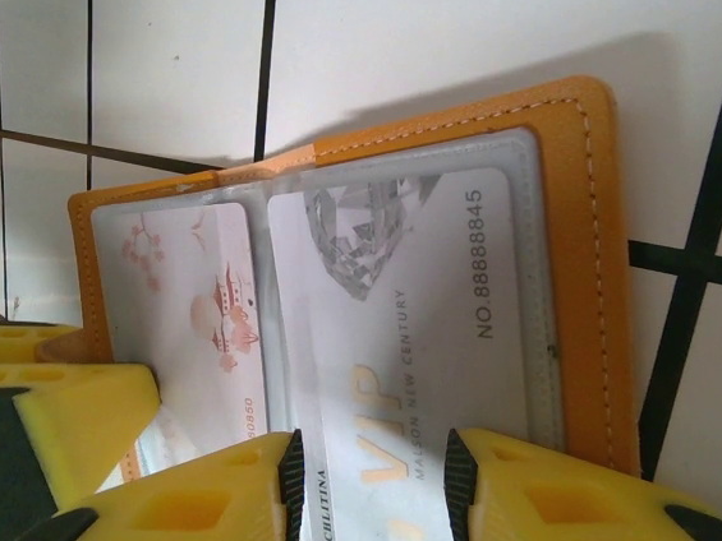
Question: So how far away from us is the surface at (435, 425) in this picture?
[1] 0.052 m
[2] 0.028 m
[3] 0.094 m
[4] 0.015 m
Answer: 3

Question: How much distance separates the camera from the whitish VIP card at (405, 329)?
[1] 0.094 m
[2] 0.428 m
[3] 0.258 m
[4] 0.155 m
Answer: 1

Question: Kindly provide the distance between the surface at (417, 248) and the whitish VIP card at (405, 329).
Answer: 0.016 m

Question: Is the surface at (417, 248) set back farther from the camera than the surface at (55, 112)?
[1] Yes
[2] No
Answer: 2

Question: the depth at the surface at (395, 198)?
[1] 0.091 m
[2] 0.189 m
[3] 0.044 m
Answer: 1

